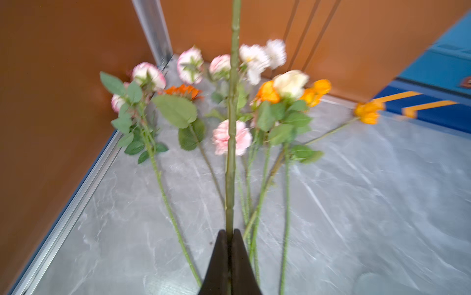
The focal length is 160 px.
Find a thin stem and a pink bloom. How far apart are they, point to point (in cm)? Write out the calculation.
Thin stem: pixel (149, 148), depth ~ 35.7 cm
Pink bloom: pixel (144, 68), depth ~ 39.1 cm
Gap in the image plane ~ 17.8 cm
Depth gap = 39.1 - 35.7 = 3.4 cm
Total distance = sqrt(gap in the image plane**2 + depth gap**2) = sqrt(17.8**2 + 3.4**2) = 18.1 cm
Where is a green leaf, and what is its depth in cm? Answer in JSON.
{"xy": [177, 109], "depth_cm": 35.7}
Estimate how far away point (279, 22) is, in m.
0.368
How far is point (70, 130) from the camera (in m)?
0.317
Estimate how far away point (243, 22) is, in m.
0.389
